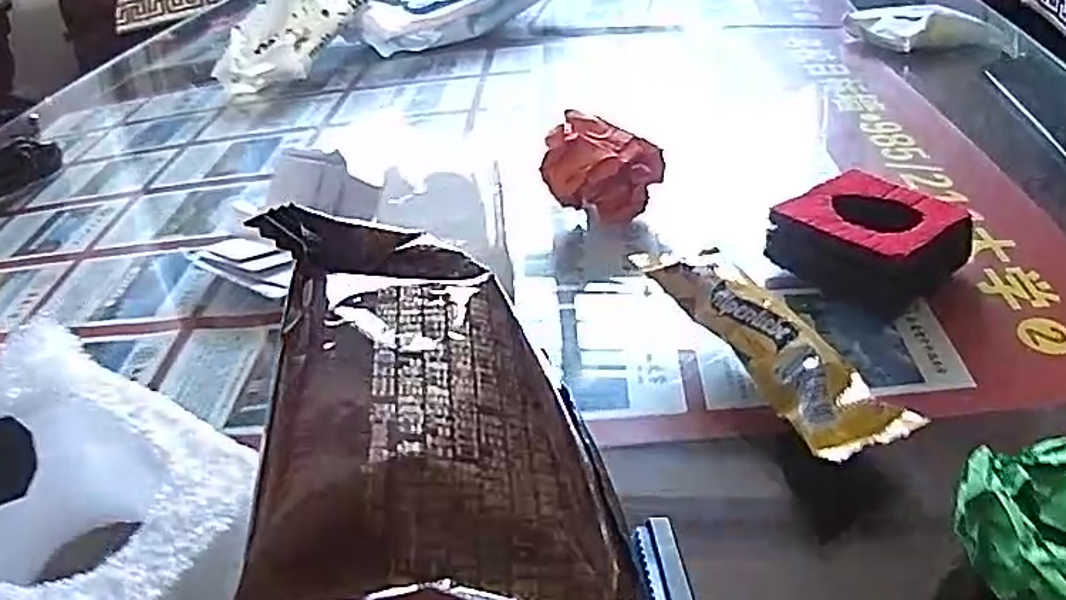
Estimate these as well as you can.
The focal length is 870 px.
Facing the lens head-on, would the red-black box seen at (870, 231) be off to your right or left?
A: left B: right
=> A
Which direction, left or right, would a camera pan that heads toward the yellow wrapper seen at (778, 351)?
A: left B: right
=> B
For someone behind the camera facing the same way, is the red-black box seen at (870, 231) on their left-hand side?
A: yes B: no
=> B
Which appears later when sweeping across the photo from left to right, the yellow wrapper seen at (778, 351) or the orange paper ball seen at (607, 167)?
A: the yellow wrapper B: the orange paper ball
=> A
